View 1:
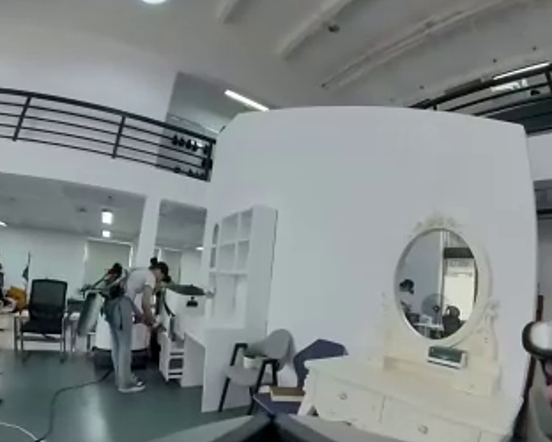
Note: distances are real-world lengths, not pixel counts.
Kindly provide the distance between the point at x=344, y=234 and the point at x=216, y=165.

around 9.1 feet

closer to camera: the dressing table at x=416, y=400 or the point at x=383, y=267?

the dressing table at x=416, y=400

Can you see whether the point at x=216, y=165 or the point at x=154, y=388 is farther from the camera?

the point at x=216, y=165

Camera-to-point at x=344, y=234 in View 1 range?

around 5.8 feet

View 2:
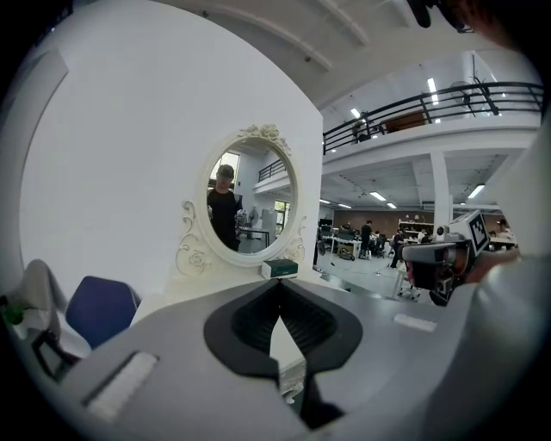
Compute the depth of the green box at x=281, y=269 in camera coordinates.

around 1.8 feet

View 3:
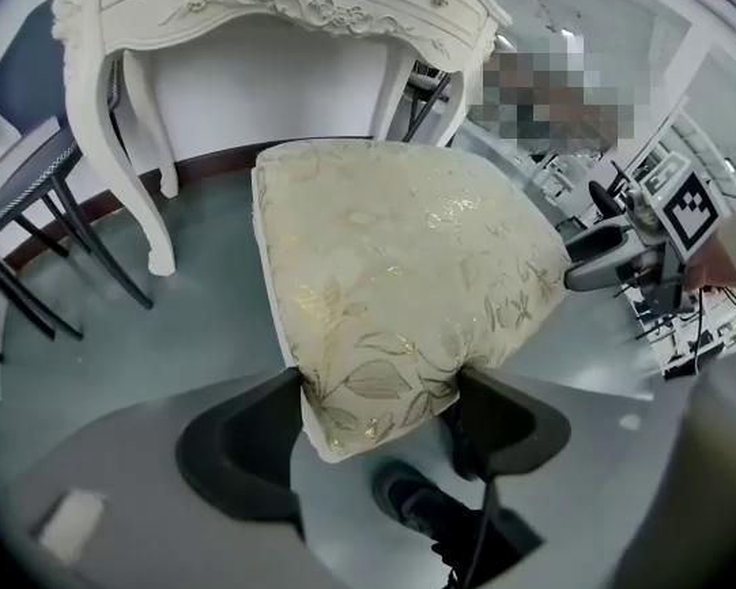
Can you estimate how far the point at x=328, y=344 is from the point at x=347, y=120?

around 3.4 feet

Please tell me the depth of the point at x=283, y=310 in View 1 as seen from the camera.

around 6.9 feet

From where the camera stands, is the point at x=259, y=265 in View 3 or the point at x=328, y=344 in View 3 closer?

the point at x=328, y=344 in View 3

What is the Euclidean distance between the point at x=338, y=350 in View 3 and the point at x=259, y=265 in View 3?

around 1.8 feet

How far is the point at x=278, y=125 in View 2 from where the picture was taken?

around 2.0 feet

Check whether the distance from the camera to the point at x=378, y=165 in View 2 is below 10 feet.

yes

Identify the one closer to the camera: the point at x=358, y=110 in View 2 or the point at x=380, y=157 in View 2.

the point at x=380, y=157 in View 2

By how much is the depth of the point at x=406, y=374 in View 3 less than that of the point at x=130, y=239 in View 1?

16.5 feet

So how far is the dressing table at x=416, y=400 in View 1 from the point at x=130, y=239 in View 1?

around 18.4 feet

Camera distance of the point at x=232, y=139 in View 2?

around 1.6 feet

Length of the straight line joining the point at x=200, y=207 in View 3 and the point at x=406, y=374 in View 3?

around 2.8 feet

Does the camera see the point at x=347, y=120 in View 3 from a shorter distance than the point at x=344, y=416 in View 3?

no

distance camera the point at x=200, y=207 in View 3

around 1.9 feet

